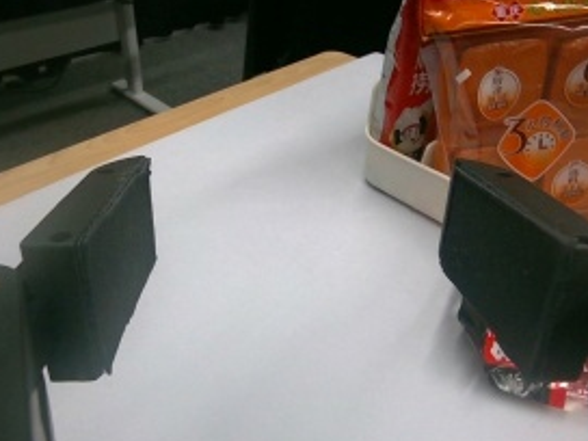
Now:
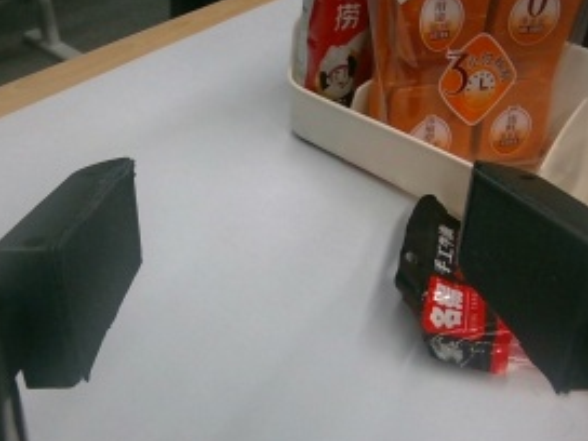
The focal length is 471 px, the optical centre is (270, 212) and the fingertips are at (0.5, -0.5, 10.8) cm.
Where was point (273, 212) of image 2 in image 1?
[347, 250]
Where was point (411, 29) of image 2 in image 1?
[470, 102]
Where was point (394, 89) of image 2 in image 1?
[457, 150]
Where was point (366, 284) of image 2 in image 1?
[433, 317]
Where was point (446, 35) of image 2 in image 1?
[503, 105]
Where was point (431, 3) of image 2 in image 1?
[488, 79]
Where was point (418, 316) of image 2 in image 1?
[479, 349]
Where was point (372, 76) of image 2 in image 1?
[437, 138]
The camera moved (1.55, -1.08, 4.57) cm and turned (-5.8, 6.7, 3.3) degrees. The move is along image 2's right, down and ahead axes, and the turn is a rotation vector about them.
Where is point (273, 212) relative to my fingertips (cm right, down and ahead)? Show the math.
Match in image 1: (347, 250)
Lens distortion: small
With the camera's turn undone = (347, 250) rotated by (5.8, -6.7, -3.3) degrees = (292, 199)
Shift in x = 292 - 273 = 19 px
Pixels from centre = 292 - 270 = 22 px
Depth = (focal length * move right - pixels from centre * move ahead) / shift = (471 * 1.55 - 22 * 4.57) / 19 = (730.05 - 100.54) / 19 = 629.51 / 19 = 33.1 cm
Right of the camera = (x - centre x) * depth / focal length = (273 - 270) * 33.1 / 471 = 0.2 cm
Down from the camera = (y - centre y) * depth / focal length = (212 - 212) * 33.1 / 471 = 0.0 cm
Offset = (right, down, depth) - fingertips = (0.2, 0.0, 33.1) - (0.5, -0.5, 10.8) = (-0.3, 0.5, 22.3) cm
Would the fingertips close on that exact spot? no
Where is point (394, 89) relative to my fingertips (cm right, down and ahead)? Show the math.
Match in image 1: (457, 150)
Lens distortion: small
With the camera's turn undone = (457, 150) rotated by (5.8, -6.7, -3.3) degrees = (394, 95)
Shift in y = 95 - 89 = 6 px, too small to triangulate
Depth by eye ≈ 31.7 cm
Right of the camera = (x - centre x) * depth / focal length = (394 - 270) * 31.7 / 471 = 8.3 cm
Down from the camera = (y - centre y) * depth / focal length = (89 - 212) * 31.7 / 471 = -8.3 cm
Offset = (right, down, depth) - fingertips = (8.3, -8.3, 31.7) - (0.5, -0.5, 10.8) = (7.8, -7.8, 20.9) cm
Would the fingertips close on that exact spot? no
